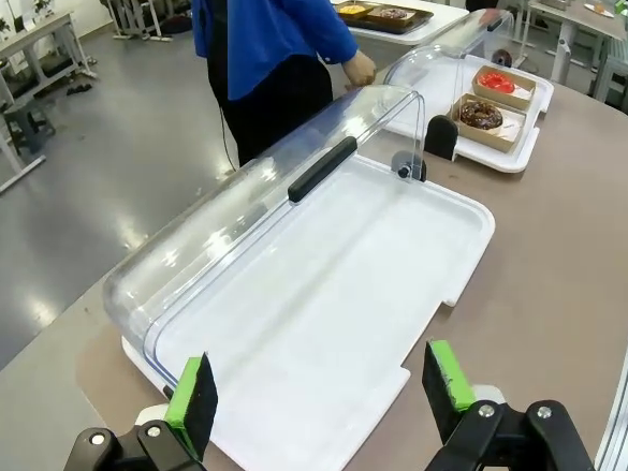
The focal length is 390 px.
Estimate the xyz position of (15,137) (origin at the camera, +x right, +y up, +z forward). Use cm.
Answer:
(-258.9, 85.9, 260.0)

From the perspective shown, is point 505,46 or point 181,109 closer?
point 505,46

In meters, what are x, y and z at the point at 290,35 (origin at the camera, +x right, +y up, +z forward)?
(-0.043, 0.376, 0.667)

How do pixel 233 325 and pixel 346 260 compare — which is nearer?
pixel 233 325

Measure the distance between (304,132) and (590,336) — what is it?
1.447 feet

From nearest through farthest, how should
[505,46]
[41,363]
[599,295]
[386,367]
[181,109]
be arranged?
[386,367] → [599,295] → [505,46] → [41,363] → [181,109]

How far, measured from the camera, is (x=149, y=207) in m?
1.992

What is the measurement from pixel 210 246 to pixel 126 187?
213.0 cm

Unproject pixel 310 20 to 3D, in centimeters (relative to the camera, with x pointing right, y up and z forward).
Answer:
(-0.4, 39.5, 64.3)

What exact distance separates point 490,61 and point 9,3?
5101mm

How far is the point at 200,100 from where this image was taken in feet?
9.036

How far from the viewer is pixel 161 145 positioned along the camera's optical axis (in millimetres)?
2382

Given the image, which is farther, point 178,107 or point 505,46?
point 178,107

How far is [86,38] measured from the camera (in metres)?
4.381

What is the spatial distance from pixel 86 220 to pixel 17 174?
109.8 centimetres

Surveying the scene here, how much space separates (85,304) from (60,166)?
1.428m

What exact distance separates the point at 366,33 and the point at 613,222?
0.905m

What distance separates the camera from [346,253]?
1.697 ft

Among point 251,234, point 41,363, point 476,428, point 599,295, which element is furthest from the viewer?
point 41,363

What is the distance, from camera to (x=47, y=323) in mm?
1518

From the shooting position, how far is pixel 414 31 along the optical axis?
106.0 cm

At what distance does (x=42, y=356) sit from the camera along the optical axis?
1.342m

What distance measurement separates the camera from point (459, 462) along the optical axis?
3.03 inches
